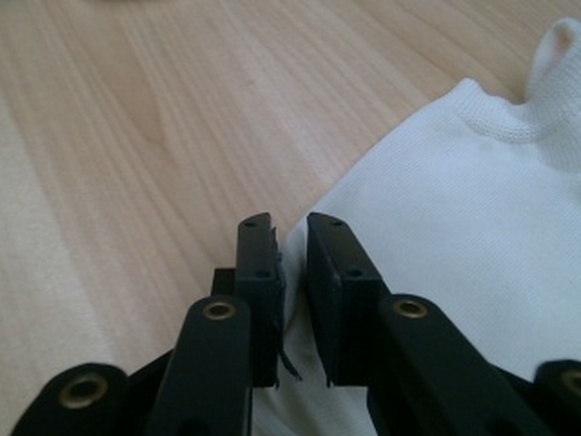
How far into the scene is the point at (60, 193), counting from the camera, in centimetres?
~11.6 centimetres

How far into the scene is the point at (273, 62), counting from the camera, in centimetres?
~14.5 centimetres

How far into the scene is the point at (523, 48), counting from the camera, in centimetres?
~16.0 centimetres

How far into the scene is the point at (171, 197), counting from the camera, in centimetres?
~11.9 centimetres

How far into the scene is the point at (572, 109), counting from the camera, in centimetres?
~11.6 centimetres

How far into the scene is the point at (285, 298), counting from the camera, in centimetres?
~9.3 centimetres

